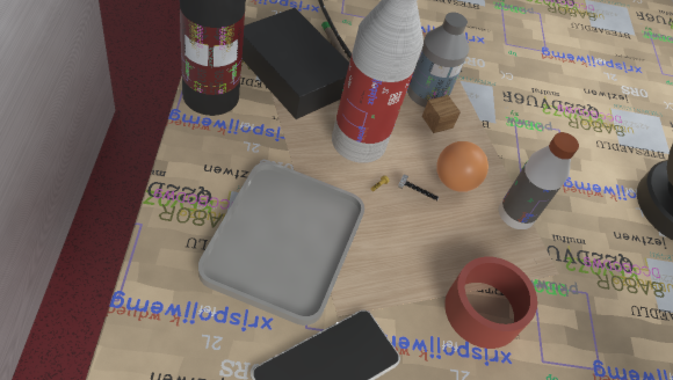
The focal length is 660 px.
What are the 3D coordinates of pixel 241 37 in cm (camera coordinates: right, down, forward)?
(-11.5, -18.6, 80.2)

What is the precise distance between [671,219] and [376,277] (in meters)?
0.408

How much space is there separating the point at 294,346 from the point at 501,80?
1.815 feet

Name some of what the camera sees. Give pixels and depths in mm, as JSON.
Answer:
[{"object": "block", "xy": [441, 114], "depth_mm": 899}, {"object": "ball", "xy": [462, 166], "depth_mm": 818}, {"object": "bottle", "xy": [538, 182], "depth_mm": 773}]

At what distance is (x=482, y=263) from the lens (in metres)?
0.748

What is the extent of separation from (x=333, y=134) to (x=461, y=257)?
23.2 cm

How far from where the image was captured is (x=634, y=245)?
865 mm

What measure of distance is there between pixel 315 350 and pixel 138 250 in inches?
9.01

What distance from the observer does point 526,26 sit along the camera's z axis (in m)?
1.106

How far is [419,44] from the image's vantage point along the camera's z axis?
0.731m

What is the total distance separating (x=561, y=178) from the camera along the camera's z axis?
0.765 meters

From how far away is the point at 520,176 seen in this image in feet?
2.628

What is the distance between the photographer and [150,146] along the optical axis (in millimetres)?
1626

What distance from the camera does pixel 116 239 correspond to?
1.460 m

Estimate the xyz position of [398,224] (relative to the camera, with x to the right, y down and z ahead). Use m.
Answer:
(0.078, 0.043, 0.820)
